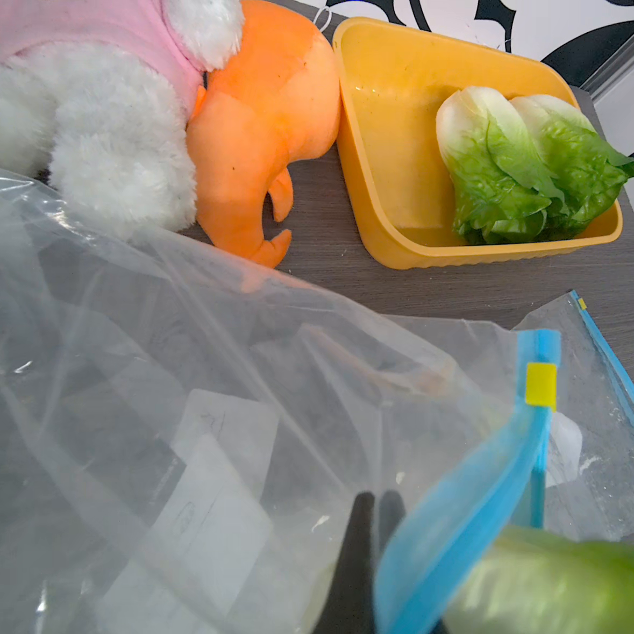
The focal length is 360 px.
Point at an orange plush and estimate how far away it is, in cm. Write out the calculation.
Location: (266, 119)
Opposite edges: (198, 105), (318, 156)
Span in pixels = sqrt((318 - 198)^2 + (156 - 105)^2) = 130 px
Physical span: about 10.2 cm
Distance = focal length * physical span / span in pixels = 360 * 10.2 / 130 = 28.2 cm
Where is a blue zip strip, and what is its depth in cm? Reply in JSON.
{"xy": [585, 317], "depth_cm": 47.3}
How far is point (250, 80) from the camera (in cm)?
26.9
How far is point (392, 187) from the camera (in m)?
0.40
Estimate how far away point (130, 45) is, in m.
0.23
